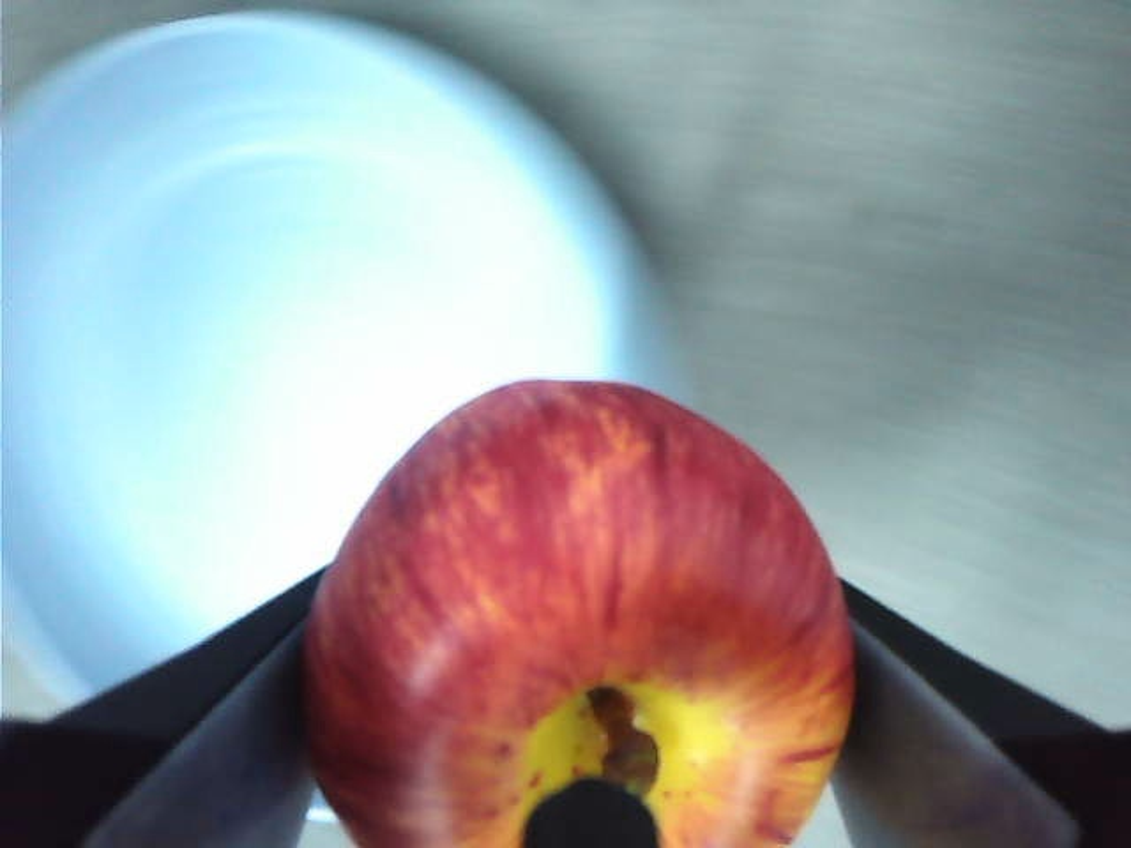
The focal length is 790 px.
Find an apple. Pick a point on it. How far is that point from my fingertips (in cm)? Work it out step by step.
Where the fingertips would meet: at (578, 575), depth ≈ 13.4 cm
Apple: at (578, 590), depth ≈ 8.2 cm
Ahead = object depth - fingertip depth = 8.2 - 13.4 = -5.2 cm
Right of the fingertips ≈ 0.0 cm
Down from the fingertips ≈ -0.8 cm
Distance = √(ahead² + right² + down²) = √((-5.2)² + 0.0² + (-0.8)²) = 5.3 cm
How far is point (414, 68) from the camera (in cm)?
20.0
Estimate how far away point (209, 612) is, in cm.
23.9
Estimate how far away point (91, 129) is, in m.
0.222
